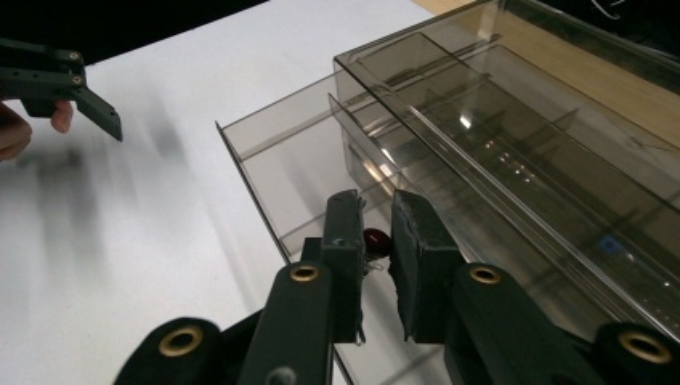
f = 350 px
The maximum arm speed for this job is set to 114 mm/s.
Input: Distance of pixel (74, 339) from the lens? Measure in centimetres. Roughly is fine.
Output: 23 centimeters.
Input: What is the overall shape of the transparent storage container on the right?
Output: The container is a rectangular box.
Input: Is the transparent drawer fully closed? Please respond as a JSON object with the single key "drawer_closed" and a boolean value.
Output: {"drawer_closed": false}
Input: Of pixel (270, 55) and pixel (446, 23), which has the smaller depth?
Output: Pixel (446, 23).
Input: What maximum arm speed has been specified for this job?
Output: The maximum arm speed specified for this job is 114 mm/s.
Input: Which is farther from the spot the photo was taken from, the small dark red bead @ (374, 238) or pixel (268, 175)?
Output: Pixel (268, 175).
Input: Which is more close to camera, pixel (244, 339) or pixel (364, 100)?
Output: Pixel (244, 339).
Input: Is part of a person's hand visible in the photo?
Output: Yes, at the left edge.
